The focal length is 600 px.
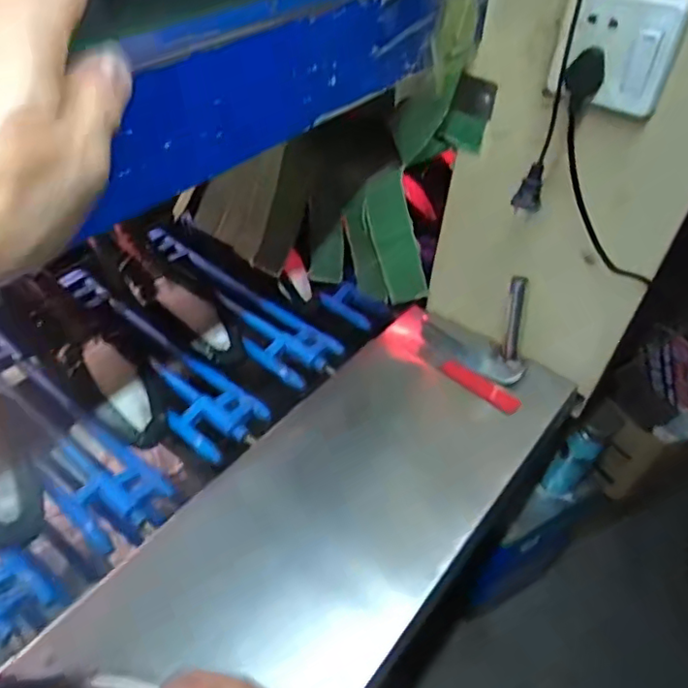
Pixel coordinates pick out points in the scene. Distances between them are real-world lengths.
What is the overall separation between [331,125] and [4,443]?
52.1 cm

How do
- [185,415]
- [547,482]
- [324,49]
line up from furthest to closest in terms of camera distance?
[547,482]
[185,415]
[324,49]

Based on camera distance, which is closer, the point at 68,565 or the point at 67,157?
the point at 67,157

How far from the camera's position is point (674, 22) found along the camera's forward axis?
46.2 cm

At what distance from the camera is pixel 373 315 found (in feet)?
2.924

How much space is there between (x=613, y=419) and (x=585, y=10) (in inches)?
33.68

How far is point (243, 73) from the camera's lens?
35.6 cm

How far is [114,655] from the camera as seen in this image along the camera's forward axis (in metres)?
0.672

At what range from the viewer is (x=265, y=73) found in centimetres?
37.0

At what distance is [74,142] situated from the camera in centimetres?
17.3

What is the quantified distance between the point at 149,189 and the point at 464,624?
3.905 feet

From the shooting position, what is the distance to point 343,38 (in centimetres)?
41.1

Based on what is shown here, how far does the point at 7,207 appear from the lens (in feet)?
0.519

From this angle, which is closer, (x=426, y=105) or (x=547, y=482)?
(x=426, y=105)

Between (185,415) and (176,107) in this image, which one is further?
(185,415)

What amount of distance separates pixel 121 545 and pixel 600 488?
101.4cm

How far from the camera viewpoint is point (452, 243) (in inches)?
29.99

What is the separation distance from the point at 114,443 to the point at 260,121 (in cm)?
42.8

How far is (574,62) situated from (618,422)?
2.790 ft

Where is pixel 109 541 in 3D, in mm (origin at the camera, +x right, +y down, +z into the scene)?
(-241, 203, 614)

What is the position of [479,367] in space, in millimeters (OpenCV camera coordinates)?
(179, 31, 789)

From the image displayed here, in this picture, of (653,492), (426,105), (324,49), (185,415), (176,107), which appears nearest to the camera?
(176,107)

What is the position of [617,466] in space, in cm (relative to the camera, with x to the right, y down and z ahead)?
(56.7, 25.4, 123.6)
